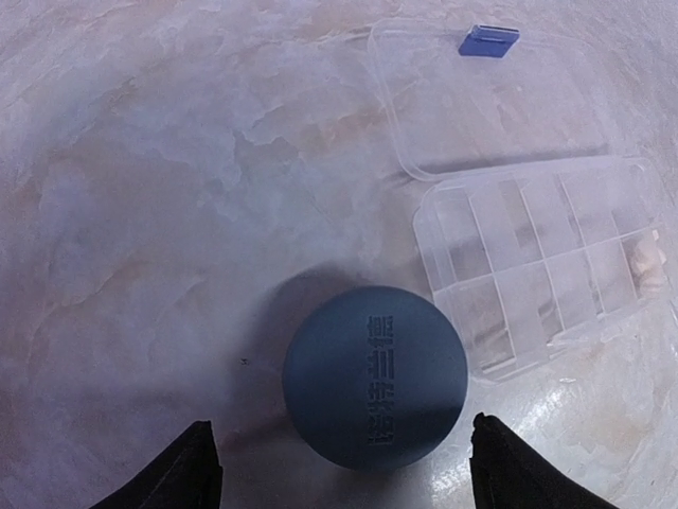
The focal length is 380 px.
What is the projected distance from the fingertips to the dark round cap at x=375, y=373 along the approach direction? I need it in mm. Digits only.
9
